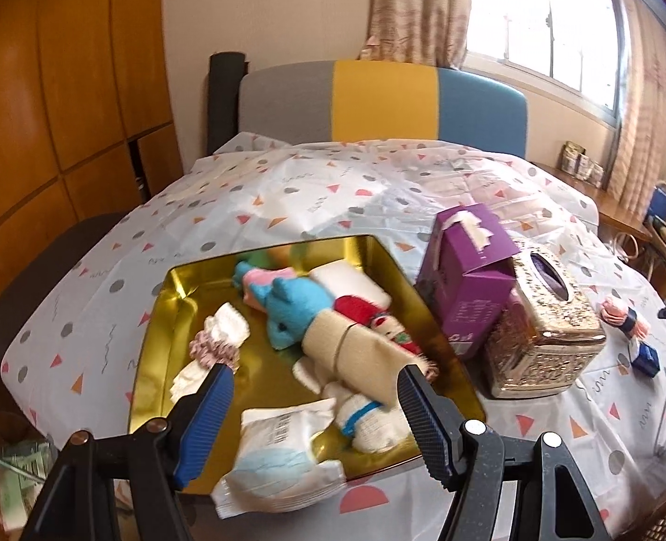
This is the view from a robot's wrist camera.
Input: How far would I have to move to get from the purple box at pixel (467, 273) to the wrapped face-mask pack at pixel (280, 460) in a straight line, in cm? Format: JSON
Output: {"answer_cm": 19.2}
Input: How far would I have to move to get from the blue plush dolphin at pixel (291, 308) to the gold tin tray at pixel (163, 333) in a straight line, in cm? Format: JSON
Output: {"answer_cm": 15.8}
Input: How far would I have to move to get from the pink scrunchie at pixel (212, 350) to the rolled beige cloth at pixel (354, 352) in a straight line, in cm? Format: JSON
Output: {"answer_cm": 13.2}
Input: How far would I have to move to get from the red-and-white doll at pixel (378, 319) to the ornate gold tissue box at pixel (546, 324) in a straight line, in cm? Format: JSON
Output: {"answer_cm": 15.7}
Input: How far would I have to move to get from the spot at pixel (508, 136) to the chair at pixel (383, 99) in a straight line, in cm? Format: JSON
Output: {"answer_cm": 49.1}
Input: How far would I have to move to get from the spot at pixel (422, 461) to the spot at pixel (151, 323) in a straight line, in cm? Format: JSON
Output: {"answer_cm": 29.4}
